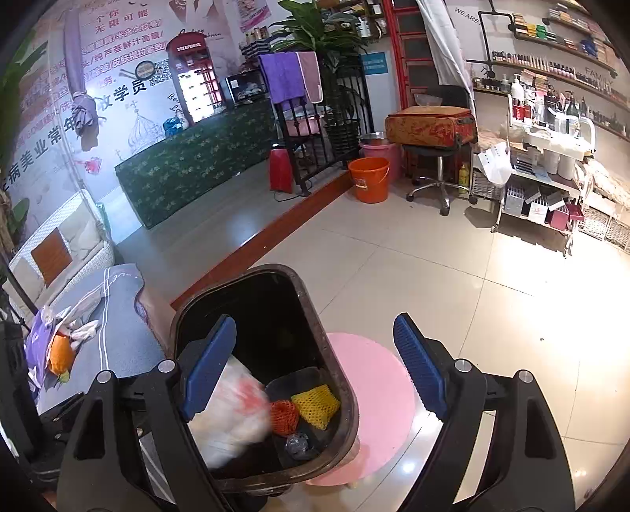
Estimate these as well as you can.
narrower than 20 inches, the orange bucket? yes
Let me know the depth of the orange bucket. Maybe 57.5 inches.
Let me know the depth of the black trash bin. About 16.8 inches.
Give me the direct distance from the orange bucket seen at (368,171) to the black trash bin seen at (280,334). Just about 51.1 inches.
